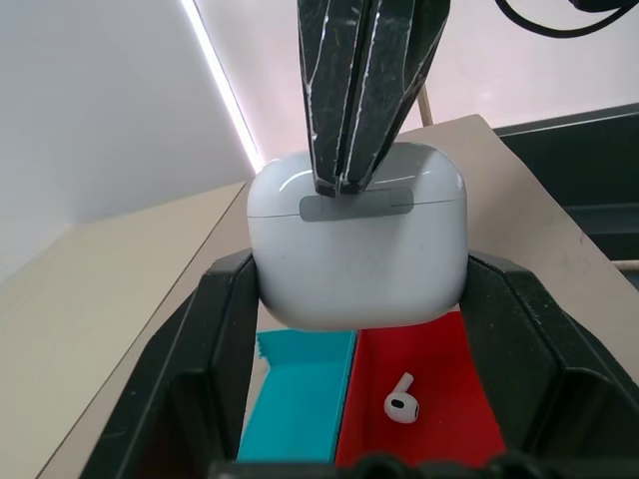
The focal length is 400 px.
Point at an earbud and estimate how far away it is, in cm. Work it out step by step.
Pixel: (400, 404)
Edge pixels: (401, 377), (401, 422)
Apparent size = 422 − 377 = 45 px
Real size ≈ 2.5 cm
Distance from the camera = focal length × real size ÷ apparent size = 400 × 2.5 ÷ 45 = 22.2 cm
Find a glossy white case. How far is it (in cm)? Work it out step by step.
Pixel: (391, 269)
Edge pixels: (253, 248), (465, 227)
Apparent size = √((465 − 253)² + (248 − 227)²) = 213 px
Real size ≈ 4.8 cm
Distance from the camera = focal length × real size ÷ apparent size = 400 × 4.8 ÷ 213 = 9.0 cm
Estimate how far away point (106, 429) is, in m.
0.06
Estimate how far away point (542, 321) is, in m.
0.07
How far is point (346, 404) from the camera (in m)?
0.19
